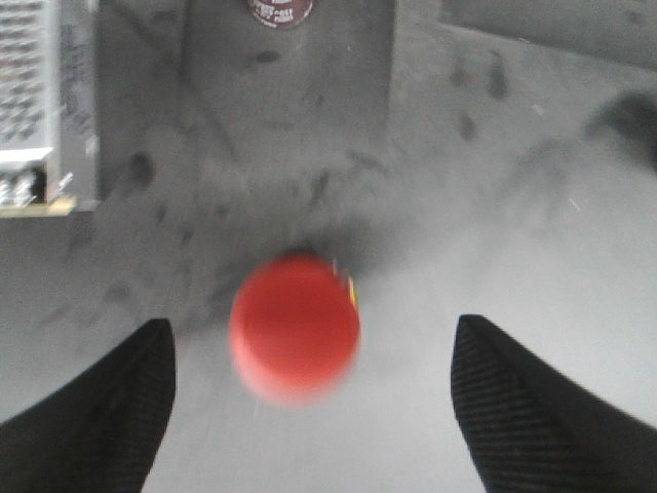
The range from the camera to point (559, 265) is 234 mm.
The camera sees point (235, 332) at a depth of 160 mm.
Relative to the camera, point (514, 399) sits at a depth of 91 mm.
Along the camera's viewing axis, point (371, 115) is 239 mm out.
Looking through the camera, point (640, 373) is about 231 mm away.
